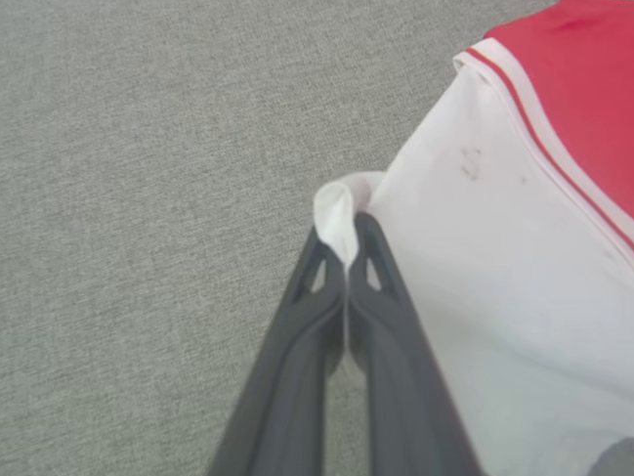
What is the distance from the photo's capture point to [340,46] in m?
0.216

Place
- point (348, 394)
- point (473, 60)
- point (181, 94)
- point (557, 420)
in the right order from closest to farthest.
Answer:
point (557, 420), point (348, 394), point (473, 60), point (181, 94)

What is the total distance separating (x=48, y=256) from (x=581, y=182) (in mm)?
207

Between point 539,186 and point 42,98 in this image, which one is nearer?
point 539,186

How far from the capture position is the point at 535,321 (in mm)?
137

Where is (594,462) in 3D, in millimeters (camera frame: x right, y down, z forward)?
(88, 72, 148)

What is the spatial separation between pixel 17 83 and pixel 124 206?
104 mm

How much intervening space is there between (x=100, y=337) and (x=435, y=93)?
0.163 meters

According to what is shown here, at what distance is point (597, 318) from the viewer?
0.138 meters

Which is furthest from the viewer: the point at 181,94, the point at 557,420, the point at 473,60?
the point at 181,94

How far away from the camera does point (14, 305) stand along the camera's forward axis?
19.4 cm

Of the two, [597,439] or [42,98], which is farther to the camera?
[42,98]

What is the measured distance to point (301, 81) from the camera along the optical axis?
8.33 inches

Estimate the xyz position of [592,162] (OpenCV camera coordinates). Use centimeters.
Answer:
(10.2, -2.7, 16.5)

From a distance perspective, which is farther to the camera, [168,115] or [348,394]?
[168,115]

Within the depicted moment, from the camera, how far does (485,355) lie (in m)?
0.139

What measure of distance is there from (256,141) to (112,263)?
7.4cm

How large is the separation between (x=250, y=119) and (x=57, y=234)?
9.1 centimetres

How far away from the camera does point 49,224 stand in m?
0.205

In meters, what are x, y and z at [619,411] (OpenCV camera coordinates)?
(0.092, 0.053, 0.140)

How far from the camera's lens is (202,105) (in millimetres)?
215

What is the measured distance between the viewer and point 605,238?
15.1 cm

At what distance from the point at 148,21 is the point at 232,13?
4.4cm
